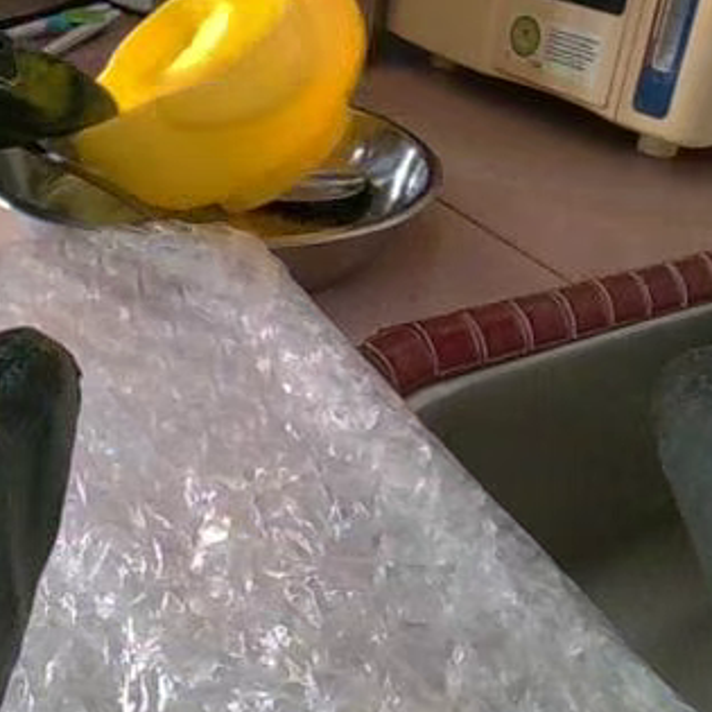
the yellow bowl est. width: 3.7 inches.
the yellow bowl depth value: 9.8 inches.
